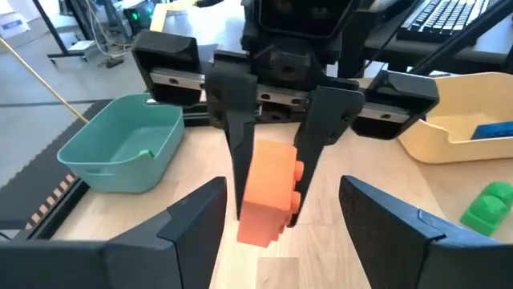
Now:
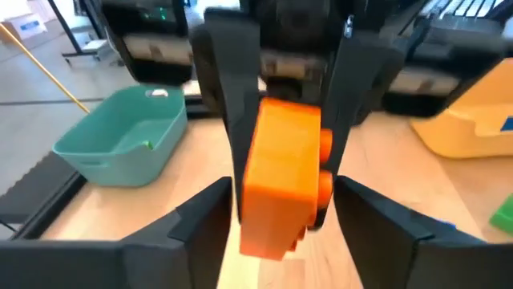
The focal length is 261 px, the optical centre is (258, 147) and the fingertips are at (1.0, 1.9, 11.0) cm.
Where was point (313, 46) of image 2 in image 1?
[298, 84]
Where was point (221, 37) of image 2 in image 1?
[228, 81]
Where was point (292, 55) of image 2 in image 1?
[282, 89]
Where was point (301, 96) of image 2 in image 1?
[289, 118]
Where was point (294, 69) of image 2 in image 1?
[283, 99]
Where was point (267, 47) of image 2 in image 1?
[263, 83]
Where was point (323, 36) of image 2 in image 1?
[305, 79]
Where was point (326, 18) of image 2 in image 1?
[308, 69]
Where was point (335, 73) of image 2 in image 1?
[312, 109]
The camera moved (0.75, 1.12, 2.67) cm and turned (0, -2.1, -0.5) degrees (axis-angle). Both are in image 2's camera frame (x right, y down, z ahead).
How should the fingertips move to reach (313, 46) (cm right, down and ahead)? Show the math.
In image 1: (298, 84)
Lens distortion: small
With the camera's turn undone = (298, 84) rotated by (0, 2.1, 0.5) degrees = (308, 84)
Shift in y = 84 - 46 = 38 px
Pixels from centre = 84 - 147 = -63 px
Depth = (focal length * move down - pixels from centre * move ahead) / shift = (261 * 1.12 - (-63) * 2.67) / 38 = (292.32 - (-168.21)) / 38 = 460.53 / 38 = 12.1 cm
Right of the camera = (x - centre x) * depth / focal length = (313 - 258) * 12.1 / 261 = 2.5 cm
Down from the camera = (y - centre y) * depth / focal length = (46 - 147) * 12.1 / 261 = -4.7 cm
Offset = (right, down, depth) - fingertips = (2.5, -4.7, 12.1) - (1.0, 1.9, 11.0) = (1.5, -6.6, 1.1) cm
Between the fingers? no
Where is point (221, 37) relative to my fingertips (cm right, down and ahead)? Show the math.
In image 1: (228, 81)
Lens distortion: small
With the camera's turn undone = (228, 81) rotated by (0, 2.1, 0.5) degrees = (238, 81)
Shift in y = 81 - 37 = 44 px
Pixels from centre = 81 - 147 = -66 px
Depth = (focal length * move down - pixels from centre * move ahead) / shift = (261 * 1.12 - (-66) * 2.67) / 44 = (292.32 - (-176.22)) / 44 = 468.54 / 44 = 10.6 cm
Right of the camera = (x - centre x) * depth / focal length = (221 - 258) * 10.6 / 261 = -1.5 cm
Down from the camera = (y - centre y) * depth / focal length = (37 - 147) * 10.6 / 261 = -4.5 cm
Offset = (right, down, depth) - fingertips = (-1.5, -4.5, 10.6) - (1.0, 1.9, 11.0) = (-2.5, -6.4, -0.4) cm
Between the fingers? no
